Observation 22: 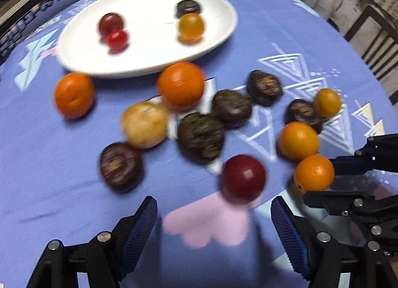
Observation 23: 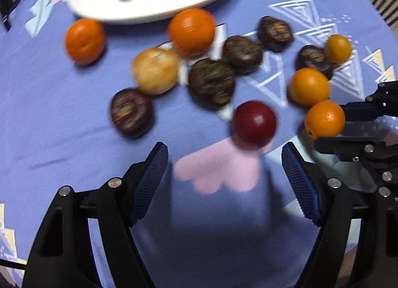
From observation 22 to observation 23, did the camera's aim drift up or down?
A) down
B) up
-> A
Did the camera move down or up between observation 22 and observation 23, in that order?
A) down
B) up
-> A
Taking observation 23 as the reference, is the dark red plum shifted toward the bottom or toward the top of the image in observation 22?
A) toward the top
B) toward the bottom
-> B
